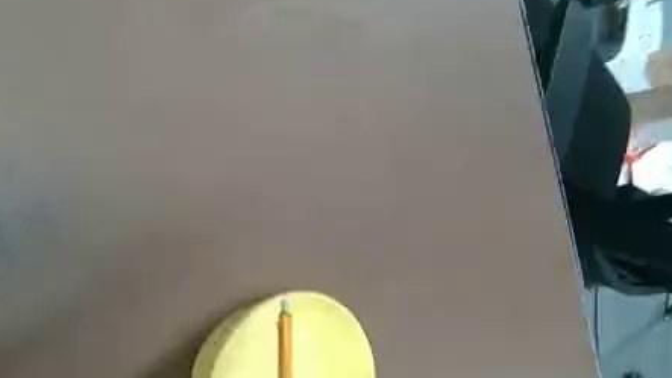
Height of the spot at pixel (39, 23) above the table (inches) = 0.0
